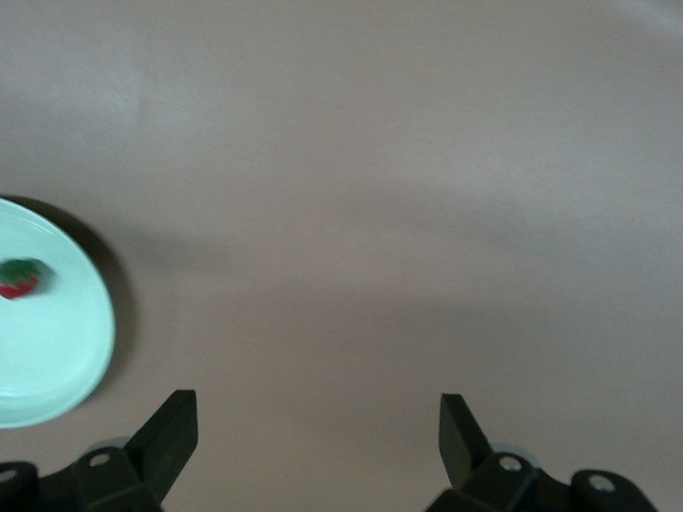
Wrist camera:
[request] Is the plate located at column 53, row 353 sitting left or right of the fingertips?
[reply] left
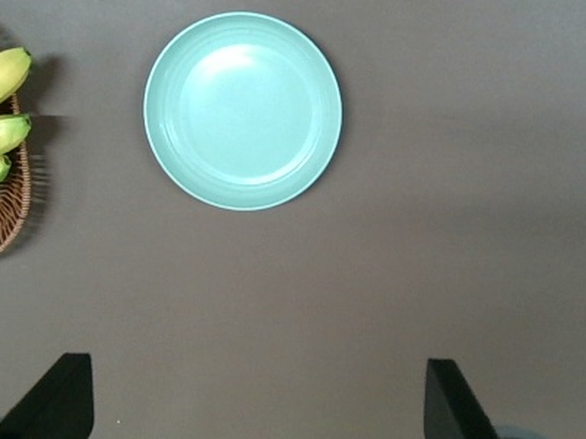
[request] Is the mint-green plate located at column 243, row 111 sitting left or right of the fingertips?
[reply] left
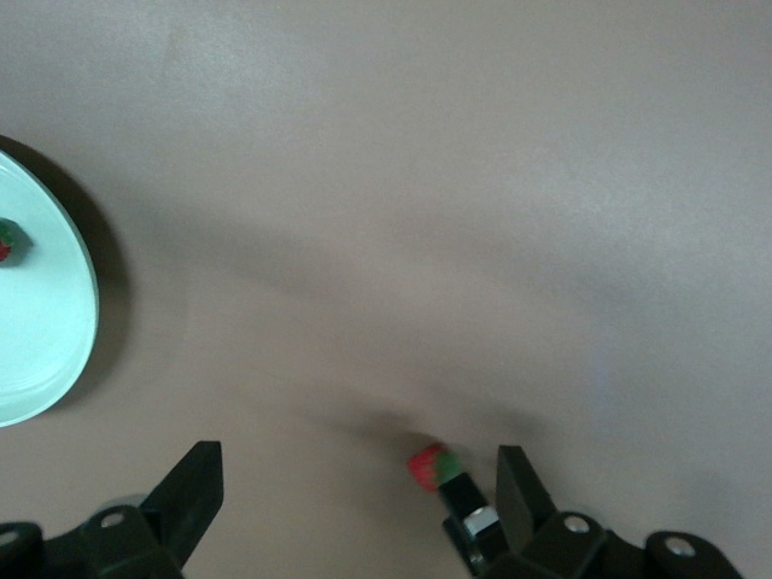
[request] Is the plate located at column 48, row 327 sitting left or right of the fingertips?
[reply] left
